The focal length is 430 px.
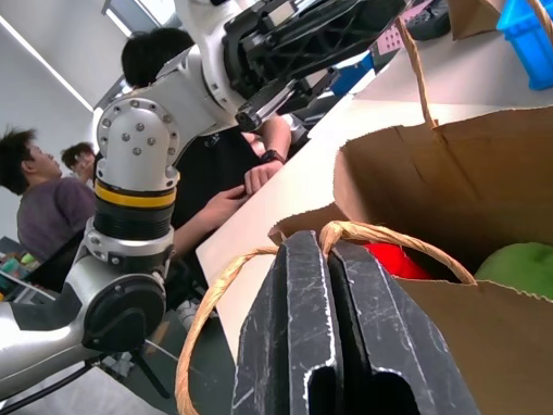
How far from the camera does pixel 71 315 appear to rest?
1.073 feet

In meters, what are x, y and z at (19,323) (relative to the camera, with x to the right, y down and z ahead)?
(-0.187, 0.084, 0.314)

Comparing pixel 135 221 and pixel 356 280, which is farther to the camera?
pixel 135 221

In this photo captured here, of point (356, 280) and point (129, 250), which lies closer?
point (356, 280)

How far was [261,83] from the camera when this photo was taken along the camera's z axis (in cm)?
24.2

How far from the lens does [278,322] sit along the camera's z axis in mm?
64

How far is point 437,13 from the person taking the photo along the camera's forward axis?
0.73 m

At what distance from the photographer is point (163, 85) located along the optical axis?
0.924ft

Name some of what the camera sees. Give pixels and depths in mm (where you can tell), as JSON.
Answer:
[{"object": "red toy", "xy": [400, 261]}, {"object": "green toy", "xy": [541, 271], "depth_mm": 222}]

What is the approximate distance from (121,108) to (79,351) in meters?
0.19

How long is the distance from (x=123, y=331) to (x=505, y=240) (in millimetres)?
280

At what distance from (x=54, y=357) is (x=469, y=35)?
68.2 cm

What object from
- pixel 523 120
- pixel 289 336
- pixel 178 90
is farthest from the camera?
pixel 178 90

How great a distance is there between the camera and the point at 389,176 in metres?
0.26

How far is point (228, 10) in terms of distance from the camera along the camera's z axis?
24.6 centimetres

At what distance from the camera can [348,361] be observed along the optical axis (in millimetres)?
62

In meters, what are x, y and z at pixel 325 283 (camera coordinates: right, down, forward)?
(0.008, 0.012, 0.071)
